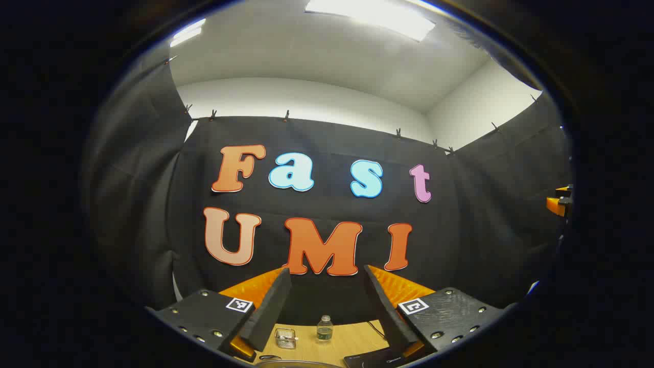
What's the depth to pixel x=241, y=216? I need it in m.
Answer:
Depth: 0.605 m.
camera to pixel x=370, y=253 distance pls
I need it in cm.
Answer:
Looks like 65.8 cm.
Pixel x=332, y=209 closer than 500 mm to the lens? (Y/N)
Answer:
N
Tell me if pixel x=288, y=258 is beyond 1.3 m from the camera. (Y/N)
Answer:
N
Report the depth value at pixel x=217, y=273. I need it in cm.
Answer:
Its depth is about 52.2 cm.
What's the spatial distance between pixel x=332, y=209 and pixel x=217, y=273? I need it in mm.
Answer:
My estimate is 644 mm.
